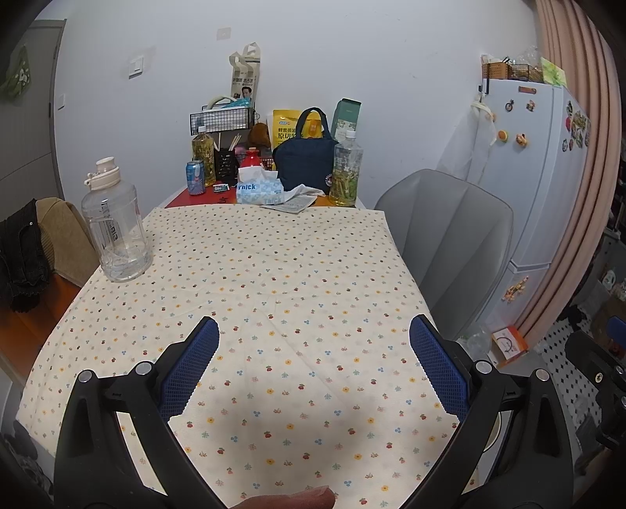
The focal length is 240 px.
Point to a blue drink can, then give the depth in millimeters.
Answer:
[195, 177], 713 millimeters

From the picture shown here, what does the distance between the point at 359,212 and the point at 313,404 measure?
0.558m

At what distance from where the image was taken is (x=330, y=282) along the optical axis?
421 mm

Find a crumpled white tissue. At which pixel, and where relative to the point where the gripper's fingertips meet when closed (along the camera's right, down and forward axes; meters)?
(303,191), offset (-0.029, -0.226, 0.631)

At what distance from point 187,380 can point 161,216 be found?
66.5 cm

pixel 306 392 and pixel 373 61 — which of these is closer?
pixel 306 392

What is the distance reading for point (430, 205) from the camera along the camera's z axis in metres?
0.704

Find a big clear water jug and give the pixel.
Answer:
(116, 231)

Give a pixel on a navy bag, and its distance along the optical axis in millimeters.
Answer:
[305, 161], 740 millimeters

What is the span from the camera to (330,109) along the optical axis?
0.945 m

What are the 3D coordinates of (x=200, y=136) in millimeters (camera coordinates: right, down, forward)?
(-417, -424, 749)

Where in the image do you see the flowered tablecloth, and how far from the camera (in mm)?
(266, 274), 425 mm

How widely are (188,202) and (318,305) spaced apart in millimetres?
584

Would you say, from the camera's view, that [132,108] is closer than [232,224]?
No

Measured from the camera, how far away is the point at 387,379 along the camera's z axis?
263 millimetres

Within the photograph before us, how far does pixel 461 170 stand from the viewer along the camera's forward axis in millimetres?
1065

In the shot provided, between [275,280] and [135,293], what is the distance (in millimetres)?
264

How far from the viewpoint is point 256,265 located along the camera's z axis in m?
0.445

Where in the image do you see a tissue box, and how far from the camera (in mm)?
(258, 188), 665 mm

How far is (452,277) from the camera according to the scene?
0.630 meters

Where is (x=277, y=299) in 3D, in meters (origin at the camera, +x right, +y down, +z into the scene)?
(-0.056, 0.077, 0.374)

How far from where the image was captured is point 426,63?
2.662 feet
